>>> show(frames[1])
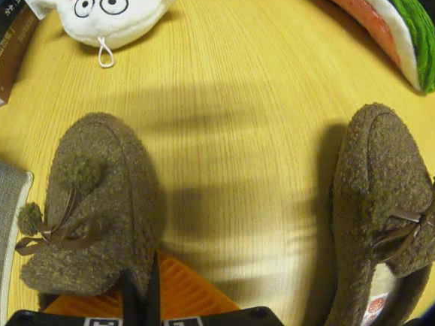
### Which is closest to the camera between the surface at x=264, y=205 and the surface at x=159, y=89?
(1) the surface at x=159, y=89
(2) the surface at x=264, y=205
2

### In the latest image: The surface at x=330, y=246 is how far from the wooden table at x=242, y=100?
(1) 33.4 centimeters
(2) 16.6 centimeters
2

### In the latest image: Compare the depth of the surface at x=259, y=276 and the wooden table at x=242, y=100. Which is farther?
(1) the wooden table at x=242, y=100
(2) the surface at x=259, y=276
1

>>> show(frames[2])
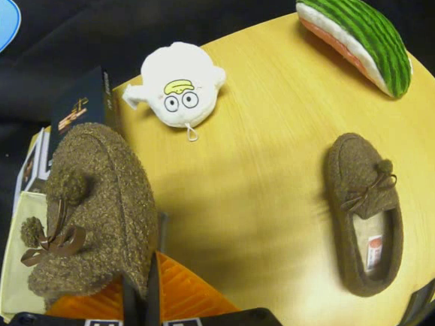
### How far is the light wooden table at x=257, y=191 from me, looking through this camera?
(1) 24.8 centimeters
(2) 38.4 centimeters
2

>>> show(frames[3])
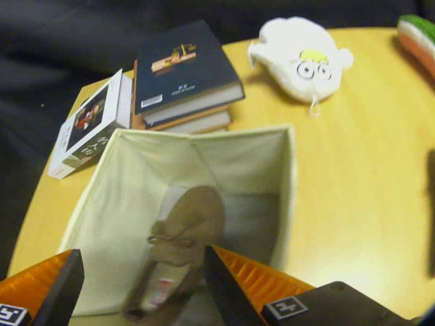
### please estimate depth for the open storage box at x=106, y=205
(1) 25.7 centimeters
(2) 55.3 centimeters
1

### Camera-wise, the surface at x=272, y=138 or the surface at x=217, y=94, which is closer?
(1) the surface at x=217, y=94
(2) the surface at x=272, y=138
2

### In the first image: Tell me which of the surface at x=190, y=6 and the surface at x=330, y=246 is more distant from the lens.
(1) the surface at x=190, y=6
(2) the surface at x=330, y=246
1

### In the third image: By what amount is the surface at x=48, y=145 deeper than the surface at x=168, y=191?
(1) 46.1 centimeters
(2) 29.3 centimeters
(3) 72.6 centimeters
1

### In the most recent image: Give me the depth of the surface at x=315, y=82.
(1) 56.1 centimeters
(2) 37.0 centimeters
2

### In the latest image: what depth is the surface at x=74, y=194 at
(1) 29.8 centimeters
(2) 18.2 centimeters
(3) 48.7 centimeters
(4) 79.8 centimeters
3

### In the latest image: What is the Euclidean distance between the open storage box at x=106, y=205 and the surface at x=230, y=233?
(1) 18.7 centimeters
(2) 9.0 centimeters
1

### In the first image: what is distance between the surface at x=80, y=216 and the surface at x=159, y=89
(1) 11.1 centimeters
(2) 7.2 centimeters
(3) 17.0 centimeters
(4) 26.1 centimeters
3

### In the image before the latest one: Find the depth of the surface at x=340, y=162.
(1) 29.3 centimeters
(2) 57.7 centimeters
1

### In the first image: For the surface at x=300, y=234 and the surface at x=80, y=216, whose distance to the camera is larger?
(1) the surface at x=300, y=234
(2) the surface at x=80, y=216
1

